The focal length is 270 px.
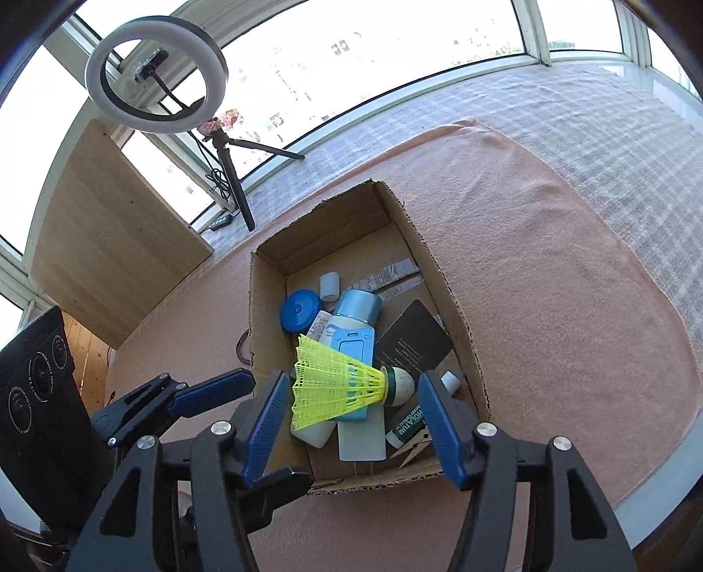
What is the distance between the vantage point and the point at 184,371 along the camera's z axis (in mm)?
369

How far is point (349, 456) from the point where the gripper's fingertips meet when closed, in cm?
9.0

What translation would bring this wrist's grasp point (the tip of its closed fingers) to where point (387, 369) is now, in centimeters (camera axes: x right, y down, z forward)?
(2.2, 0.7, 4.8)

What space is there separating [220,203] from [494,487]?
0.643 meters

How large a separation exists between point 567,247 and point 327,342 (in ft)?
0.813

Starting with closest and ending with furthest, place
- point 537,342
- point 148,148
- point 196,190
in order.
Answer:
point 537,342
point 148,148
point 196,190

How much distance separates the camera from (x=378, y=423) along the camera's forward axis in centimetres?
18.0

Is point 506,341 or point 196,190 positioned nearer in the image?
point 506,341

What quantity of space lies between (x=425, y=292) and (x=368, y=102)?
19.02 inches

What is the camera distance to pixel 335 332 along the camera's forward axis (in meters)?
0.224

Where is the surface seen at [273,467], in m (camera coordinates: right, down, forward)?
(-0.062, 0.126, 0.178)

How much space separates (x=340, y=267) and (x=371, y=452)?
19.8 cm

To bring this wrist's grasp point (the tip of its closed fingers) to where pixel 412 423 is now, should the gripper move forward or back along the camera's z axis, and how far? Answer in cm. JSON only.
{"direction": "forward", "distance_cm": 5.2}

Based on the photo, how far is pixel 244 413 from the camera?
0.262 ft

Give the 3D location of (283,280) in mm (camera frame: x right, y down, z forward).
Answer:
(-86, -31, 328)

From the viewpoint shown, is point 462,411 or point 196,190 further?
point 196,190

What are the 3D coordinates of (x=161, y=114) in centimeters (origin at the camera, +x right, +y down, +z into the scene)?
(-35.2, -35.1, 31.0)

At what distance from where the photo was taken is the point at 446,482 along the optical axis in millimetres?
168

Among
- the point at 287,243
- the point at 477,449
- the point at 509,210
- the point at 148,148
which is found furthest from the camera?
the point at 148,148

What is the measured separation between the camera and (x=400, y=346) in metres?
0.210

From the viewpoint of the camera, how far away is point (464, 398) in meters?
0.186

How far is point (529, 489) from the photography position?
0.135 m

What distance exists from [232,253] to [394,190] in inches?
11.53

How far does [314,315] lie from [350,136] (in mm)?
391

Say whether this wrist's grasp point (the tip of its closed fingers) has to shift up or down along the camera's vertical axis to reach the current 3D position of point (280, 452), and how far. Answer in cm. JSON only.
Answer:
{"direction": "down", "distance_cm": 8.3}

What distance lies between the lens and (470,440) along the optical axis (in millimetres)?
67
